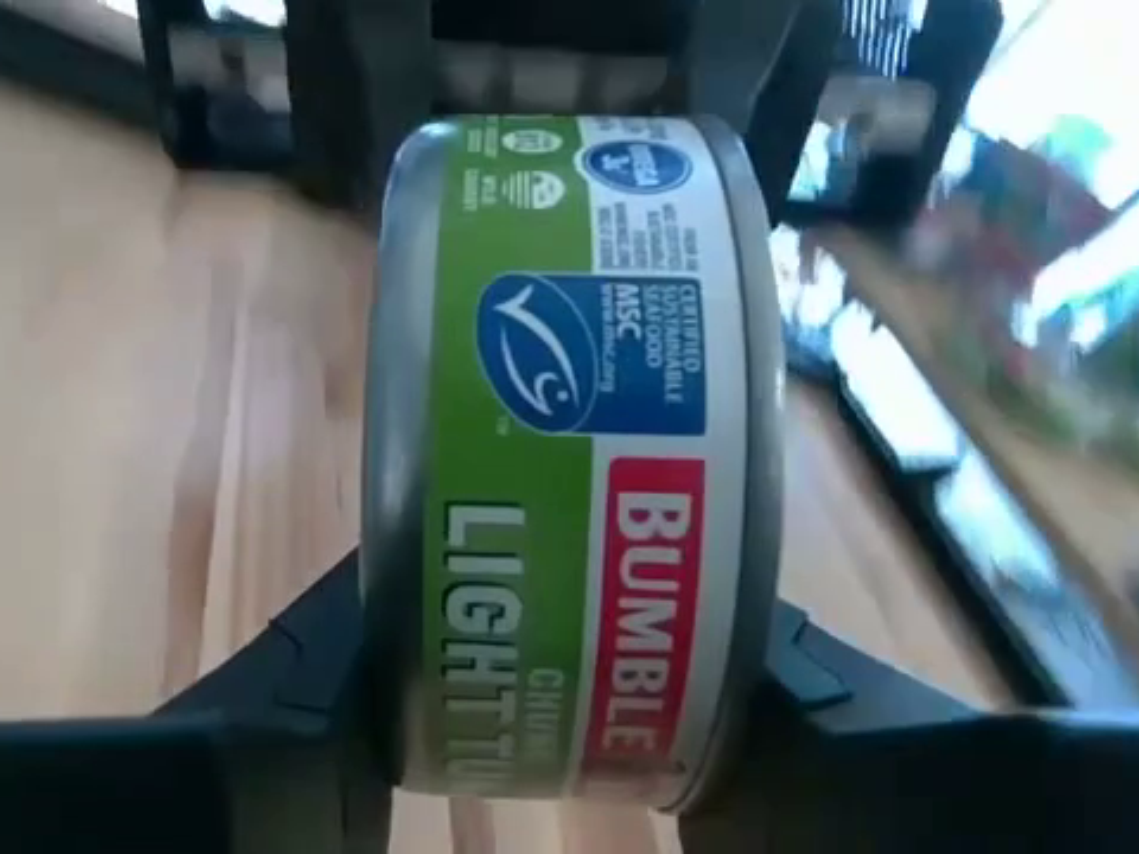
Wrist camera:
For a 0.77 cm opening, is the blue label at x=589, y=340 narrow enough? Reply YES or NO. NO
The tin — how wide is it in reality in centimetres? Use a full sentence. Measured across, the tin comes to 3.4 cm.
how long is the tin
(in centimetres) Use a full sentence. Physically, the tin is about 6.6 cm in length.
